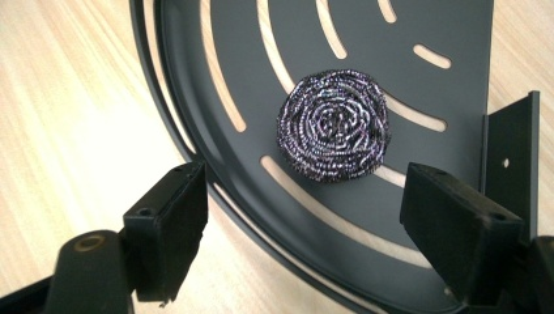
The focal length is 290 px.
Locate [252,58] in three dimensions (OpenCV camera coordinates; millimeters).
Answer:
(-16, -65, 188)

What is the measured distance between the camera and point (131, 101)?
0.191m

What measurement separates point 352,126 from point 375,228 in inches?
2.69

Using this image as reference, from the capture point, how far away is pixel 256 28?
0.190 meters

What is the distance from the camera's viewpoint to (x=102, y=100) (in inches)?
7.61

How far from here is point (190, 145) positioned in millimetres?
184

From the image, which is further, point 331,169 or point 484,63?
point 484,63

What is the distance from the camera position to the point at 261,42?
18.9 centimetres

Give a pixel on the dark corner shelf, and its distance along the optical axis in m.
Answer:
(197,79), 0.187 m

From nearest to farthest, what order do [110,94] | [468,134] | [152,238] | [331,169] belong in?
1. [152,238]
2. [331,169]
3. [468,134]
4. [110,94]

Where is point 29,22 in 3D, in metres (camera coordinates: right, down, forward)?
(-0.180, -0.097, 0.206)

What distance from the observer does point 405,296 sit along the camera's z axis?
6.38 inches

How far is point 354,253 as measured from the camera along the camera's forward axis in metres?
0.167

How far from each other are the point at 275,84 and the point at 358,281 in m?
0.131

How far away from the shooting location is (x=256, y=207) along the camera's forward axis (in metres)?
0.174

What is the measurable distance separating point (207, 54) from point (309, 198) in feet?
0.381

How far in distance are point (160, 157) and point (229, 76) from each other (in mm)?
70

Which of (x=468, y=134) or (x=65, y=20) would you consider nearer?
(x=468, y=134)
